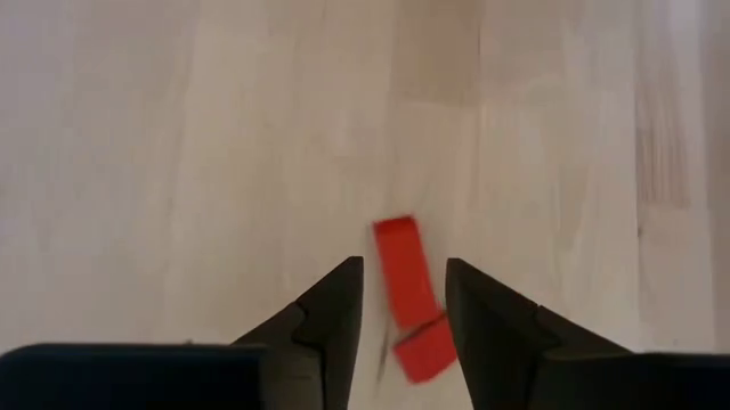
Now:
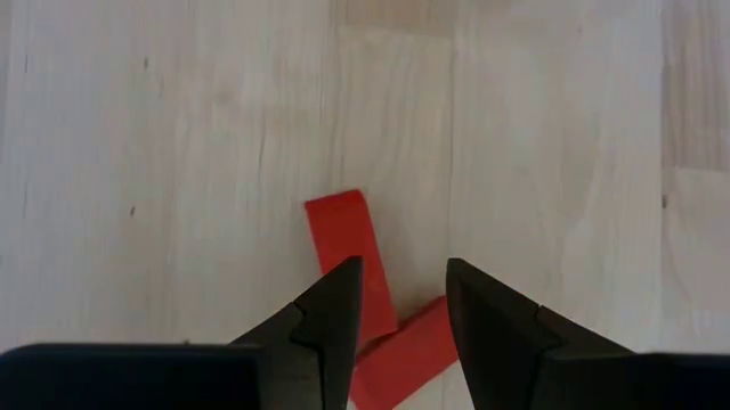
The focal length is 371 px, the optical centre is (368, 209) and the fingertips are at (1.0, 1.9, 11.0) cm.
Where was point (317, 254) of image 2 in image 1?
[382, 265]
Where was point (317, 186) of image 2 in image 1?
[382, 213]
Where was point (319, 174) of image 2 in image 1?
[383, 204]
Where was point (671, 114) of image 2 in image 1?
[643, 165]
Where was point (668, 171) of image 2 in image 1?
[642, 208]
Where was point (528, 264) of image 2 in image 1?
[535, 275]
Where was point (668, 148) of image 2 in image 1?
[642, 191]
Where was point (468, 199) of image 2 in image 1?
[489, 224]
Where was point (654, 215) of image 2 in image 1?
[631, 241]
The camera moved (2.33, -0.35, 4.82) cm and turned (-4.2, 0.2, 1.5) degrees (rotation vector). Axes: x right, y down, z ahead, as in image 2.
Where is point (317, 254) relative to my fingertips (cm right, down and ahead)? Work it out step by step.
Same point in image 1: (382, 265)
Lens distortion: small
With the camera's turn undone = (382, 265) rotated by (4.2, -0.2, -1.5) degrees = (382, 237)
Parallax in x = 382 - 317 = 65 px
Pixels from centre = 382 - 368 = 14 px
Depth = (focal length · move right - pixels from centre · move ahead) / parallax = (371 · 2.33 - 14 · 4.82) / 65 = (864.43 - 67.48) / 65 = 796.95 / 65 = 12.3 cm
Right of the camera = (x - centre x) · depth / focal length = (317 - 368) · 12.3 / 371 = -1.7 cm
Down from the camera = (y - centre y) · depth / focal length = (254 - 209) · 12.3 / 371 = 1.5 cm
Offset = (right, down, depth) - fingertips = (-1.7, 1.5, 12.3) - (1.0, 1.9, 11.0) = (-2.7, -0.4, 1.3) cm
If I closed now, would that point be between the fingertips? maybe
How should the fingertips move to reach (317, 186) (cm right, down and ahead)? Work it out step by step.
Same point in image 1: (382, 213)
Lens distortion: small
With the camera's turn undone = (382, 213) rotated by (4.2, -0.2, -1.5) degrees = (380, 185)
Parallax in x = 380 - 317 = 63 px
Pixels from centre = 380 - 368 = 12 px
Depth = (focal length · move right - pixels from centre · move ahead) / parallax = (371 · 2.33 - 12 · 4.82) / 63 = (864.43 - 57.84) / 63 = 806.59 / 63 = 12.8 cm
Right of the camera = (x - centre x) · depth / focal length = (317 - 368) · 12.8 / 371 = -1.8 cm
Down from the camera = (y - centre y) · depth / focal length = (186 - 209) · 12.8 / 371 = -0.8 cm
Offset = (right, down, depth) - fingertips = (-1.8, -0.8, 12.8) - (1.0, 1.9, 11.0) = (-2.8, -2.7, 1.8) cm
If I closed now, would that point be between the fingertips? no
